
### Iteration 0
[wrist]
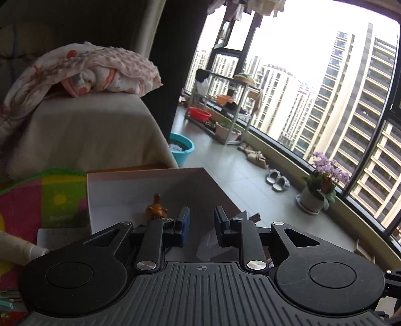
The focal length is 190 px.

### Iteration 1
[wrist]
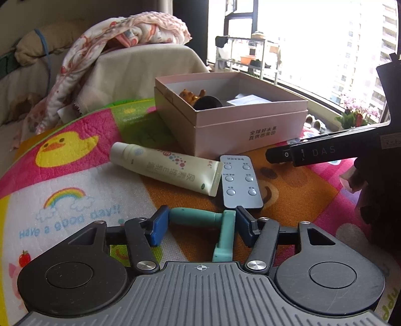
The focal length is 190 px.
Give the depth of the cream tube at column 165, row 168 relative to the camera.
Roughly 0.19 meters from the viewpoint.

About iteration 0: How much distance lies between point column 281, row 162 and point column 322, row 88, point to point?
1.02 meters or so.

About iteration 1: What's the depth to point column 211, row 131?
Around 0.20 meters.

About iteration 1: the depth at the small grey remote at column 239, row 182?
Depth: 0.19 meters.

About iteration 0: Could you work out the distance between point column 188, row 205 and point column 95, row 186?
Around 0.16 meters, point to point.

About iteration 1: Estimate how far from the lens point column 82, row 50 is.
It's roughly 0.35 meters from the lens.

